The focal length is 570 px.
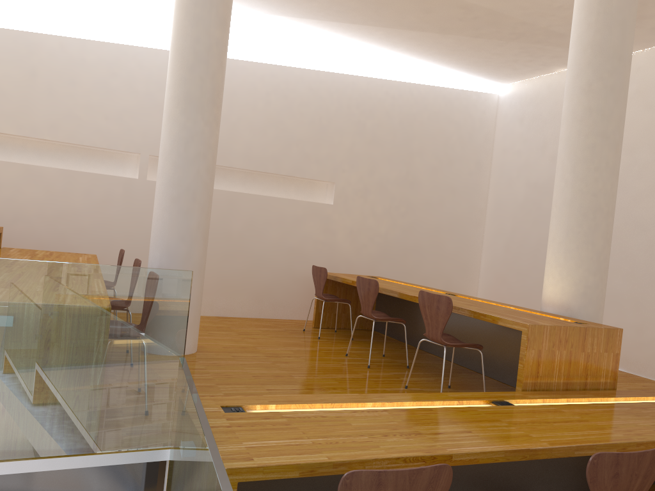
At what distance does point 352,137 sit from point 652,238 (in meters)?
3.33

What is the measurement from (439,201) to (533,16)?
262 centimetres

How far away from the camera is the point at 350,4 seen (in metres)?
5.40

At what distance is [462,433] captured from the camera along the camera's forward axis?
2.35 meters

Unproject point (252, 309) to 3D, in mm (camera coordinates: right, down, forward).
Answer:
(-837, 715, 6371)

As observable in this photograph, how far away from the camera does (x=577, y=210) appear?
4.02 meters

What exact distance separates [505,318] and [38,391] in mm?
2506

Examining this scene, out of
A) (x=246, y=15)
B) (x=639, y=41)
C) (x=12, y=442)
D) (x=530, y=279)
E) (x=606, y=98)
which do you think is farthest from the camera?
(x=530, y=279)

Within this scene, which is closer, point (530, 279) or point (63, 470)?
point (63, 470)

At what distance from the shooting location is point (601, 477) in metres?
2.02

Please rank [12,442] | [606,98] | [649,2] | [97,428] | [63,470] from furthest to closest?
[649,2] > [606,98] > [63,470] > [97,428] > [12,442]

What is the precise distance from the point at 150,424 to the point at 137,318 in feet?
1.51

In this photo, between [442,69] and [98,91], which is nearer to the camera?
[98,91]

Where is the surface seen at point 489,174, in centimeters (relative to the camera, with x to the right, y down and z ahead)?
(216, -94, 756)

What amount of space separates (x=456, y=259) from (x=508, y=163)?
140 centimetres

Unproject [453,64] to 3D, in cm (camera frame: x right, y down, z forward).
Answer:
(152, -218, 682)

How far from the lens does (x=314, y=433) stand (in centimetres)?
215

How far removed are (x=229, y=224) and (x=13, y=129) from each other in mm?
2245

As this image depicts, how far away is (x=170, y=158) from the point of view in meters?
4.15

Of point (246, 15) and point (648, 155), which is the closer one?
point (648, 155)

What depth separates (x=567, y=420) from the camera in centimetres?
270

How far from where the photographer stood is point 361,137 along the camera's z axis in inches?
267

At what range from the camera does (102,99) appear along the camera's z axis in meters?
5.64
